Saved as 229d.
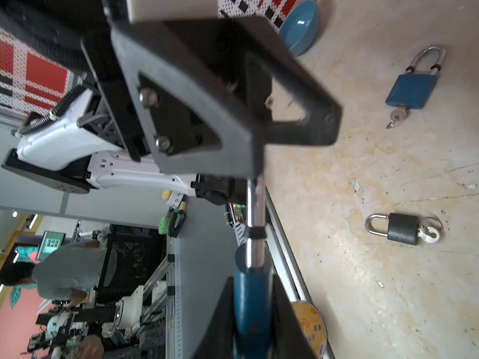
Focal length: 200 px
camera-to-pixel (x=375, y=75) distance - 12.4 inches.
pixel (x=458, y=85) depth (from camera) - 8.9 inches.
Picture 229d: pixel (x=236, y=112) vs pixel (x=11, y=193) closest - Pixel (x=236, y=112).
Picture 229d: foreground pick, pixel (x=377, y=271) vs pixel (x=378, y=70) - Pixel (x=377, y=271).
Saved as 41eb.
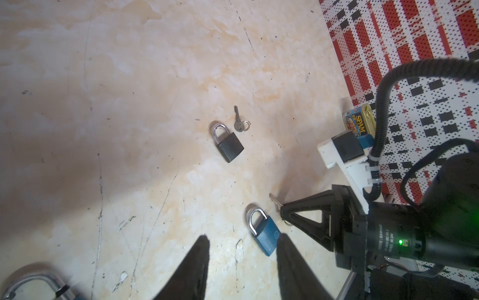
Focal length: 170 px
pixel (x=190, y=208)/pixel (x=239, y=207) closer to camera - Pixel (x=190, y=208).
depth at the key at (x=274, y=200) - 10.7 inches.
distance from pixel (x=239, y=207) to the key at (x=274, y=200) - 2.6 inches.
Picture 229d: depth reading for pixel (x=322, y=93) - 2.8 inches.
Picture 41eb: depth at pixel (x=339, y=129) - 17.1 inches.
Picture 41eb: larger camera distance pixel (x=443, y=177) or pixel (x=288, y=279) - Pixel (x=443, y=177).
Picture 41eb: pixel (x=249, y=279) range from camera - 8.9 inches.
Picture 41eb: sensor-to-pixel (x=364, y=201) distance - 7.7 inches.
